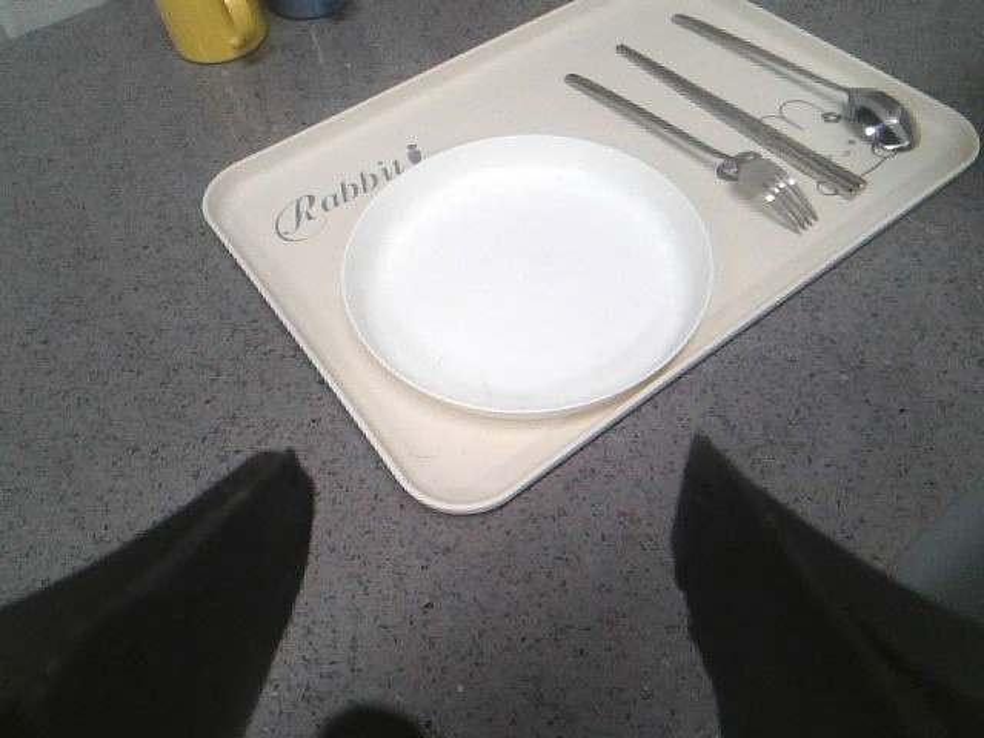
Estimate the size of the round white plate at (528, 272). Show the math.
Real size ≈ 18.1 cm
Edge pixels: (343, 275), (711, 275)
Size in the image = 711 − 343 = 368 px
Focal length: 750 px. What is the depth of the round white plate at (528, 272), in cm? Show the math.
Distance from the camera = focal length × real size / size in the image = 750 × 18.1 / 368 = 36.9 cm
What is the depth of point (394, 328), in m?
0.37
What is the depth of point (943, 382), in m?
0.34
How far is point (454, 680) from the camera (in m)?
0.28
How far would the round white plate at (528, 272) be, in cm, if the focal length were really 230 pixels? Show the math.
Distance from the camera = focal length × real size / size in the image = 230 × 18.1 / 368 = 11.3 cm
